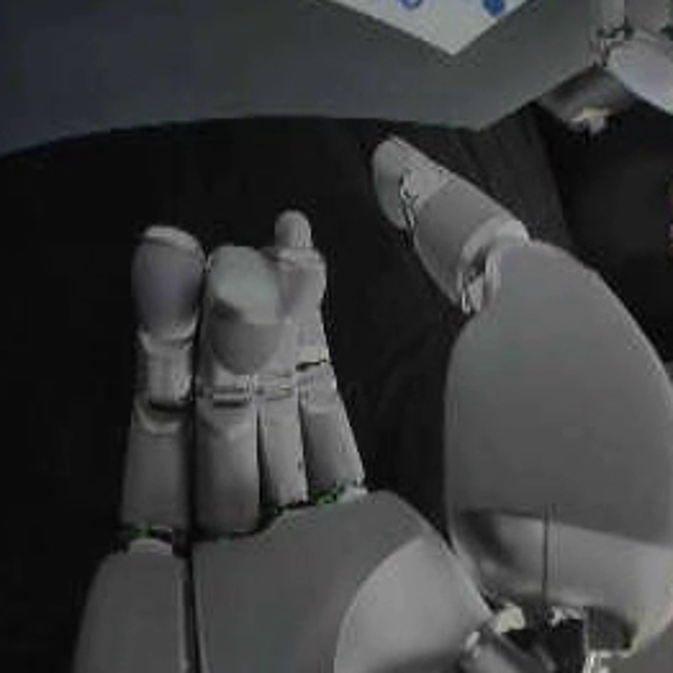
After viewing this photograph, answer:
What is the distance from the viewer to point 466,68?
1.255ft

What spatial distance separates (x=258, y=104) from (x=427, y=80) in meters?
0.235

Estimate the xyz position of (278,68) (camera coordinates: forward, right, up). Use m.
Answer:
(0.252, -0.052, 0.178)

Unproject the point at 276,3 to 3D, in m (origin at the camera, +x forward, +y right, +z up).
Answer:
(0.181, -0.043, 0.171)

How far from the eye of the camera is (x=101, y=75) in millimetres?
166

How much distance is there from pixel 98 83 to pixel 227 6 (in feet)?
0.305

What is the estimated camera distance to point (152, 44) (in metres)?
0.167

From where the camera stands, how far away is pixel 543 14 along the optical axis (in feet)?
0.943

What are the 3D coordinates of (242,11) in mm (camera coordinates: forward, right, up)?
(176, -63, 162)

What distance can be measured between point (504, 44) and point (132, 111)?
0.427m

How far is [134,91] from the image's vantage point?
0.643 feet

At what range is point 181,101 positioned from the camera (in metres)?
0.236

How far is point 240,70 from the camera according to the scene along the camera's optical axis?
0.234m

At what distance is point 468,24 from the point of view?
0.272 m

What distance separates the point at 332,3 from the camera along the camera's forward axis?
0.655 ft
